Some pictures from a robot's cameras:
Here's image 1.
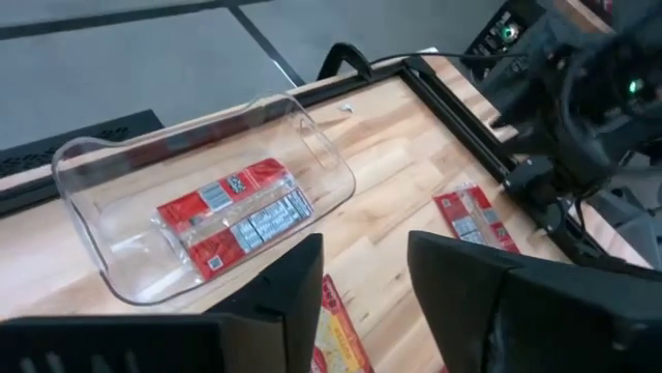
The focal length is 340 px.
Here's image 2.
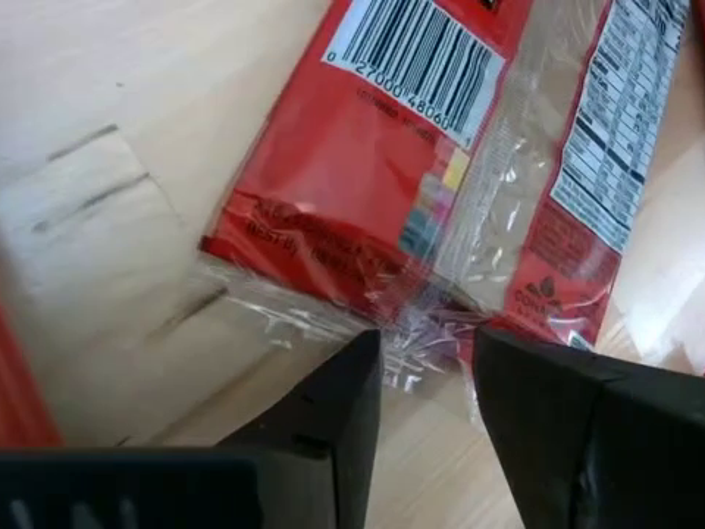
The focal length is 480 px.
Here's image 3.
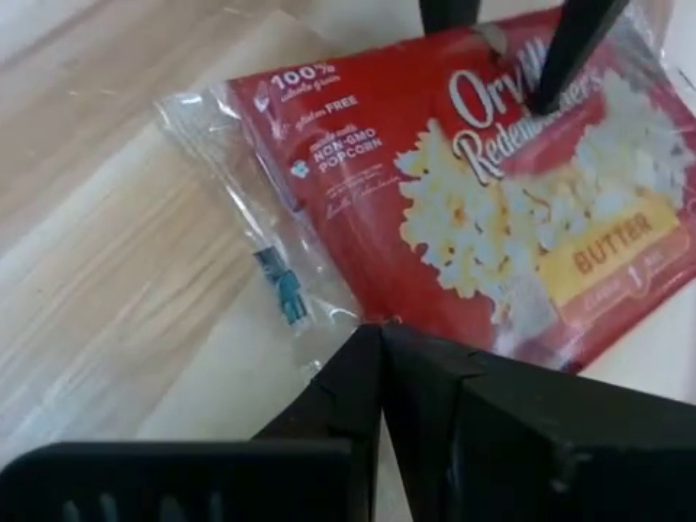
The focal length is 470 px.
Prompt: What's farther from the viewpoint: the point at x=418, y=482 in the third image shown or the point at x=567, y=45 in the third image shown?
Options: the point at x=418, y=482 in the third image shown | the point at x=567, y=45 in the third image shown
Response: the point at x=567, y=45 in the third image shown

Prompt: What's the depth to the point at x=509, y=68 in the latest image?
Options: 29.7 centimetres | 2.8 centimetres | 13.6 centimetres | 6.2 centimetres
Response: 13.6 centimetres

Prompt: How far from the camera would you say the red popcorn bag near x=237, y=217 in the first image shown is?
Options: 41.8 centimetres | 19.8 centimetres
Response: 41.8 centimetres

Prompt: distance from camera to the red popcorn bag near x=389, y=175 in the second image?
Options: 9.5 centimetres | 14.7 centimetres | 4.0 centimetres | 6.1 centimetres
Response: 9.5 centimetres

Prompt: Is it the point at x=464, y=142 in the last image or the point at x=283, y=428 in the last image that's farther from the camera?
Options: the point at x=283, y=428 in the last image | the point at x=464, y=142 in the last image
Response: the point at x=464, y=142 in the last image

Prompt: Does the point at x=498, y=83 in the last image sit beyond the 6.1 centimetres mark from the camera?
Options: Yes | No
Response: Yes

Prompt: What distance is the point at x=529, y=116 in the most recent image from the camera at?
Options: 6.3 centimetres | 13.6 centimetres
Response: 13.6 centimetres

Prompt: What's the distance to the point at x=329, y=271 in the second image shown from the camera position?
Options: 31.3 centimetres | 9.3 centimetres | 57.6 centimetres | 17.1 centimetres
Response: 9.3 centimetres

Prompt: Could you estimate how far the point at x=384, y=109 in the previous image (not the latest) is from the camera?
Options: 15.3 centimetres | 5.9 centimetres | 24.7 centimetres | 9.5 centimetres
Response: 9.5 centimetres

